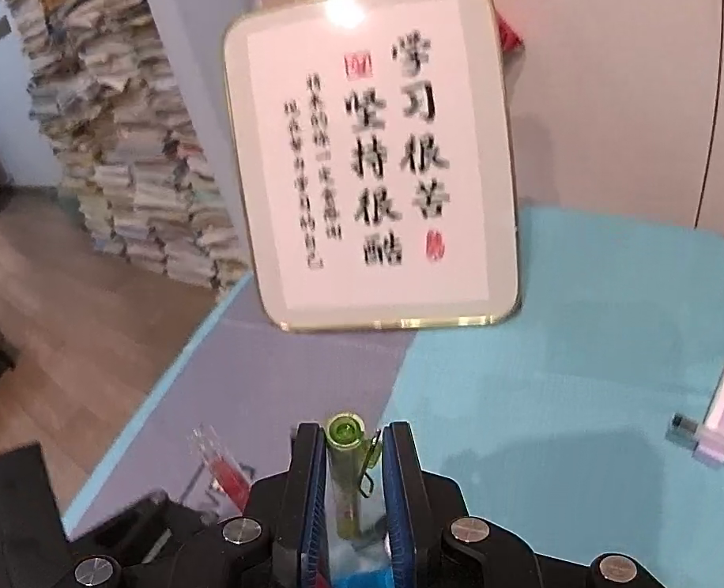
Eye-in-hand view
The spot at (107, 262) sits 155.9cm from the camera.
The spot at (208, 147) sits 78.4cm from the camera.
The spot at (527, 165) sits 59.3cm from the camera.
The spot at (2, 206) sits 248.6cm from the camera.
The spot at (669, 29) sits 38.4cm from the camera.
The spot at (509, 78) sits 52.4cm from the camera.
